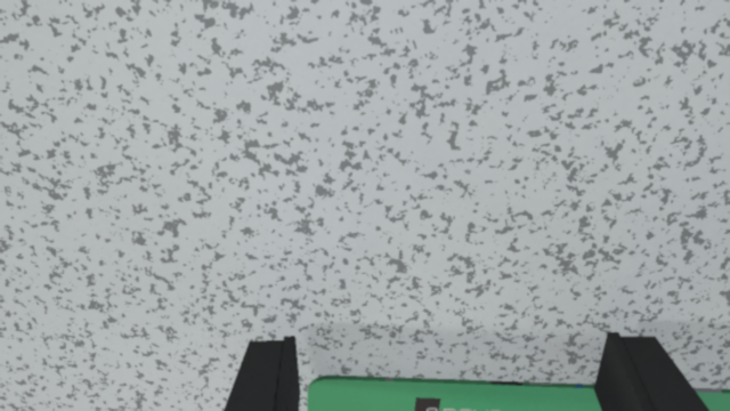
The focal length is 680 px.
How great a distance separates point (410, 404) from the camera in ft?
0.327

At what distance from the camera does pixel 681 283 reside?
8.7 centimetres

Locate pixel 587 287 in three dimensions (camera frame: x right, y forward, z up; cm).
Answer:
(2.9, 8.8, -1.1)

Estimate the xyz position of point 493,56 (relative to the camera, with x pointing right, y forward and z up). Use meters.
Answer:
(0.013, 0.070, 0.015)

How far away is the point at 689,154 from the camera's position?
0.251ft

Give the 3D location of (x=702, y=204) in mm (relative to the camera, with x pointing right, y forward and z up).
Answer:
(40, 80, 0)

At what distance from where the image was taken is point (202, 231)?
0.083 m

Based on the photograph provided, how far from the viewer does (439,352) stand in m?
0.095

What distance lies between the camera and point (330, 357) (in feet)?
0.313

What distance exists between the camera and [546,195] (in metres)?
0.080

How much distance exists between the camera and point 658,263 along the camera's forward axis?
0.280 feet

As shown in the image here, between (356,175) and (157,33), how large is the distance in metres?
0.026

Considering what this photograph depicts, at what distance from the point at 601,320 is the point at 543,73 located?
3.8 centimetres

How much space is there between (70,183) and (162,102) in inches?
0.64

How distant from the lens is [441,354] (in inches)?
3.73
